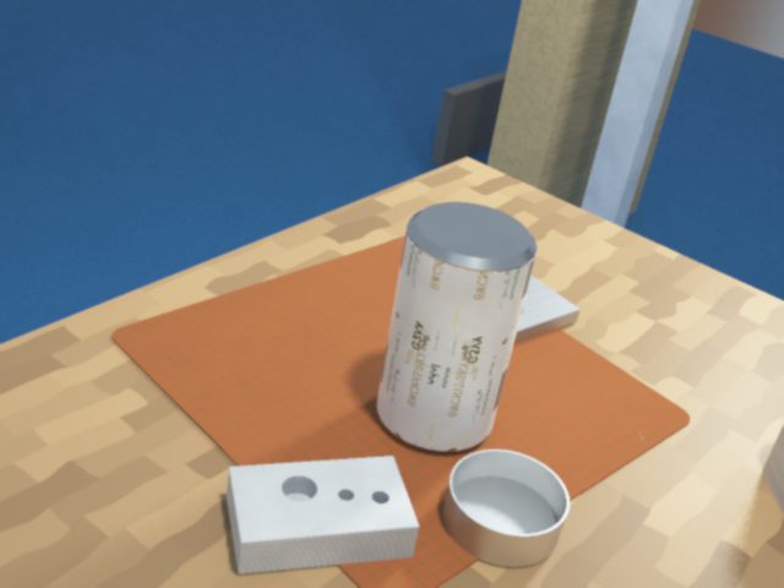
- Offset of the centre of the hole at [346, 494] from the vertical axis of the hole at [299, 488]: 2.2 cm
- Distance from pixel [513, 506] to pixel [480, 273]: 12.3 cm
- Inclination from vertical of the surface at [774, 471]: 0°
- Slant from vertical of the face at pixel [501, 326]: 0°
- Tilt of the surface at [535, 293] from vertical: 90°
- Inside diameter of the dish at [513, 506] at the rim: 5.7 cm
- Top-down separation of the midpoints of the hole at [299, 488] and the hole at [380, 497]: 3.8 cm
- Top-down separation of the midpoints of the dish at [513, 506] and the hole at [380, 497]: 6.5 cm
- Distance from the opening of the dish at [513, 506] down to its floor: 1.7 cm
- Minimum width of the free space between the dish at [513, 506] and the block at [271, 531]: 2.2 cm
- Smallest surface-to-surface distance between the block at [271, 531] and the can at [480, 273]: 3.1 cm
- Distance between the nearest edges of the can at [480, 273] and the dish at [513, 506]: 1.9 cm
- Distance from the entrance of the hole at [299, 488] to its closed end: 1.2 cm
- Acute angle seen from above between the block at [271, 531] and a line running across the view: 14°
